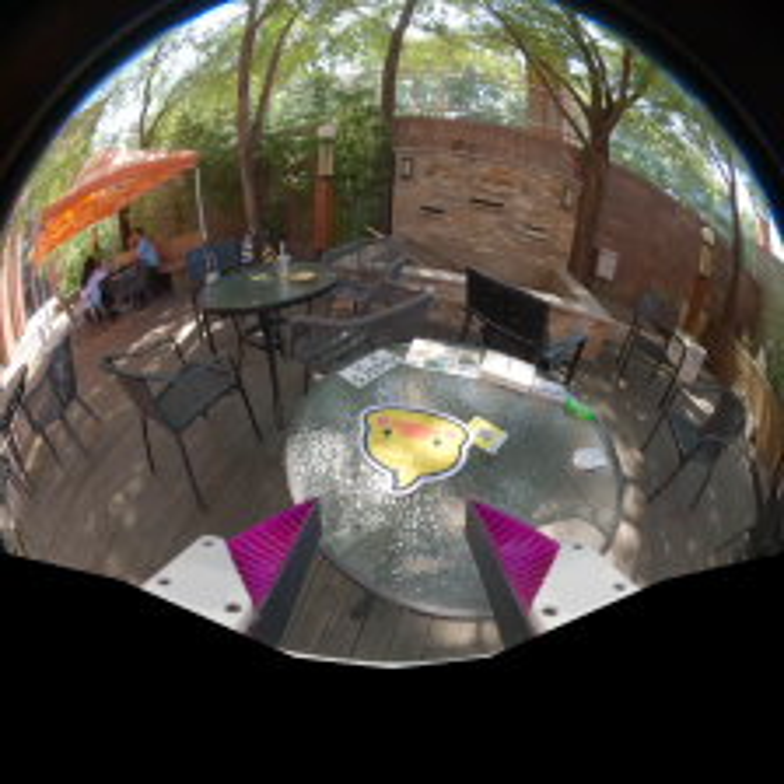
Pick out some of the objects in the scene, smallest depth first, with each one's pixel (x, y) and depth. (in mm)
- round glass table: [558, 474]; 569 mm
- yellow chick sticker: [414, 446]; 620 mm
- yellow card: [484, 432]; 665 mm
- green marker: [572, 404]; 736 mm
- gray wicker chair: [390, 313]; 1067 mm
- black metal chair: [176, 400]; 1150 mm
- black metal chair: [512, 320]; 1261 mm
- round glass table: [260, 292]; 1330 mm
- black metal chair: [215, 257]; 1991 mm
- white box: [607, 260]; 3358 mm

